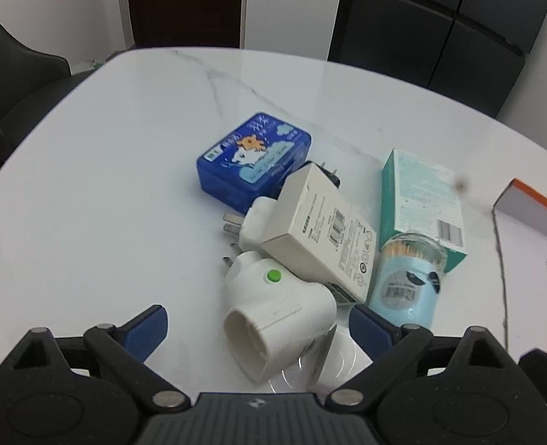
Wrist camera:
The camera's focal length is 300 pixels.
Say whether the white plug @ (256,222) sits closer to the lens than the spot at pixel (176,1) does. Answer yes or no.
Yes
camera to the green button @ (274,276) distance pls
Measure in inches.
Looks like 6.3 in.
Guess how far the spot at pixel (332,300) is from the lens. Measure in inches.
6.5 in or so.
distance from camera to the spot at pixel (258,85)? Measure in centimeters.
Somewhere near 35.9 cm.
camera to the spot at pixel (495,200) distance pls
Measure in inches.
About 11.5 in from the camera.
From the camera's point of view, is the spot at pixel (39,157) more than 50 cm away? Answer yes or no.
No
